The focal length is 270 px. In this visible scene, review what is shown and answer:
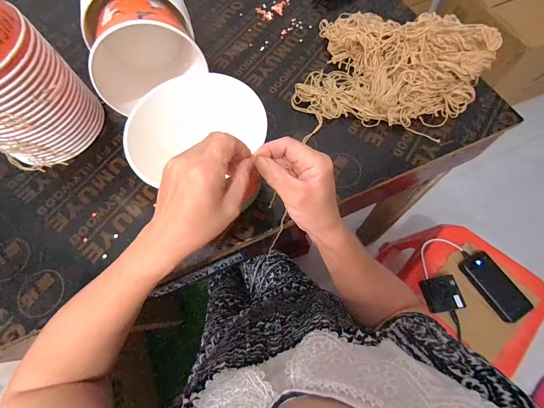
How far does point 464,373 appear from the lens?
22.7 centimetres

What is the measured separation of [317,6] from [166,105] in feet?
1.53

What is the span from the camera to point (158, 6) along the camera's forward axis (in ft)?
1.33

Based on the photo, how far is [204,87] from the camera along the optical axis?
0.35 m

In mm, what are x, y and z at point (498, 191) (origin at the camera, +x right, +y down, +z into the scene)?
(1213, -69, 1474)

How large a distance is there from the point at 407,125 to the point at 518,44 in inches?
40.96

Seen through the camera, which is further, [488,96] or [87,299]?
[488,96]

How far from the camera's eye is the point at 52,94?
39.7cm

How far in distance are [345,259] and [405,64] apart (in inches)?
13.78

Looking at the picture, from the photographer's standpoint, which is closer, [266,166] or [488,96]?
[266,166]

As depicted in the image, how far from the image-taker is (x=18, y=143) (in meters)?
0.41

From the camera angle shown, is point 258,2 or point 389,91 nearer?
point 389,91

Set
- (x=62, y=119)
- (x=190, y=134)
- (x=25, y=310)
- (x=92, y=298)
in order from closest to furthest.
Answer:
(x=92, y=298) → (x=190, y=134) → (x=25, y=310) → (x=62, y=119)

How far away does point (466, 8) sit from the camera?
1.15 metres

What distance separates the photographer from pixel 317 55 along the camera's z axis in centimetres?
53.4

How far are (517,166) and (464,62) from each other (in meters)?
1.34

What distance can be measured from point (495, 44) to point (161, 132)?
1.596 ft

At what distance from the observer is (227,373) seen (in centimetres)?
28.7

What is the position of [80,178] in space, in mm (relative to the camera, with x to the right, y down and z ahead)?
(-317, -42, 455)

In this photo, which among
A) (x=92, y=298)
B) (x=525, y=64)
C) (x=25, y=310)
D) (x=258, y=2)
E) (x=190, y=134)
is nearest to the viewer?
(x=92, y=298)

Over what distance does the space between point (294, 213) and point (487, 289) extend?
647 millimetres

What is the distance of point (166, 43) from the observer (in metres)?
0.50

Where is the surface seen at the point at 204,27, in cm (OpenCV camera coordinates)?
(-14.3, -37.6, 58.6)
